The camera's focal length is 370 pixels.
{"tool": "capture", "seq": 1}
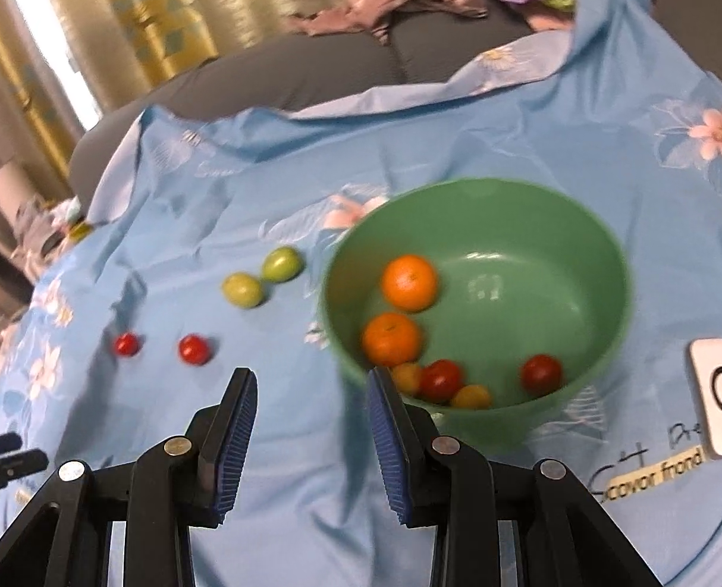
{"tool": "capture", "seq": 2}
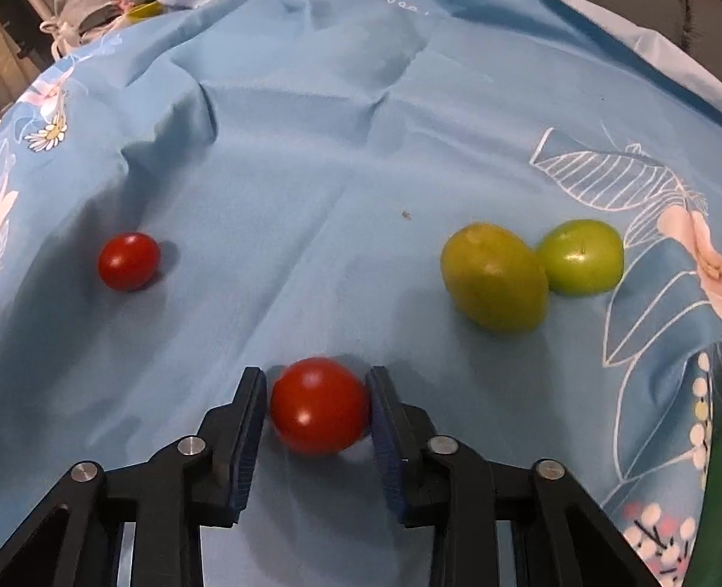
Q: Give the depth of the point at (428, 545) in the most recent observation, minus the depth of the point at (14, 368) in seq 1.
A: -27.5 centimetres
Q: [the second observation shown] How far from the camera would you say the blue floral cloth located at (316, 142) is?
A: 18.2 centimetres
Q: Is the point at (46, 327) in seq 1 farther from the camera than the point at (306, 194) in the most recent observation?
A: Yes
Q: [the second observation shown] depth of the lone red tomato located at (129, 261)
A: 13.4 centimetres
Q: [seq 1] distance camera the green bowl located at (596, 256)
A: 21.9 centimetres
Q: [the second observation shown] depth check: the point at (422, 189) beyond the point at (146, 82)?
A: No
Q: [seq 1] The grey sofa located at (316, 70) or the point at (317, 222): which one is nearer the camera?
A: The point at (317, 222)
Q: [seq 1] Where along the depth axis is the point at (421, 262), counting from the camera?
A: 29.1 centimetres
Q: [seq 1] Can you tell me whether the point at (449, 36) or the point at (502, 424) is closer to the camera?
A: The point at (502, 424)
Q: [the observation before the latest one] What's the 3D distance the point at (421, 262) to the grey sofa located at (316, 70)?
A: 48.0 centimetres
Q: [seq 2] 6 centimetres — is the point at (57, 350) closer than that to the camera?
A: No
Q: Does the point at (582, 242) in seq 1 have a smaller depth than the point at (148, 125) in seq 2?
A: No
